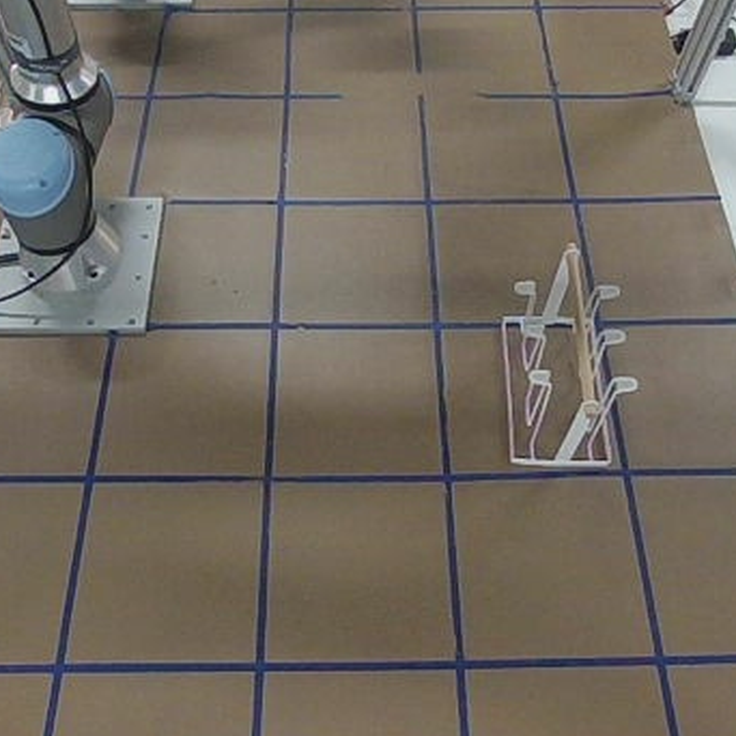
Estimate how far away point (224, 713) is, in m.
0.922
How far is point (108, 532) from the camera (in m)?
1.030
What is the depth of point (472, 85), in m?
1.441
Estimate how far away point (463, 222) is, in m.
1.277
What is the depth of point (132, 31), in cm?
150.6
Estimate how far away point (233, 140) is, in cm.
137.0
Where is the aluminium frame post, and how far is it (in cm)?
(717, 24), 126.4 cm
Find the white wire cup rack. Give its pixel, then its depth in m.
(558, 401), 1.117 m
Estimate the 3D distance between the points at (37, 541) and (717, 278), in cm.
105.0
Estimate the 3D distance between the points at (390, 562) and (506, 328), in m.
0.392
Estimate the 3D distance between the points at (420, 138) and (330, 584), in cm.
77.8
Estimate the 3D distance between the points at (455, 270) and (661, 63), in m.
0.613
